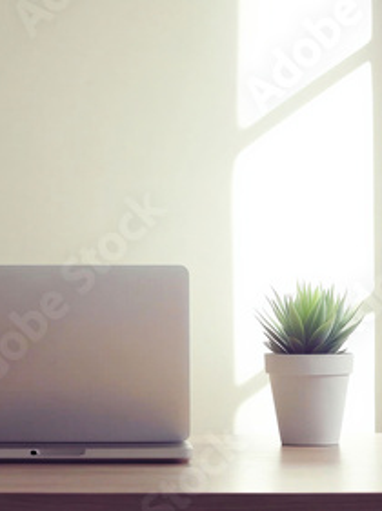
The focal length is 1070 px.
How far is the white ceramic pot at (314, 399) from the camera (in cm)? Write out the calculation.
Endpoints: (308, 354), (308, 446)
Real size ≈ 15.1 cm
Size in the image = 446 - 354 = 92 px
Depth = focal length × real size / size in the image = 1070 × 15.1 / 92 = 175.6 cm
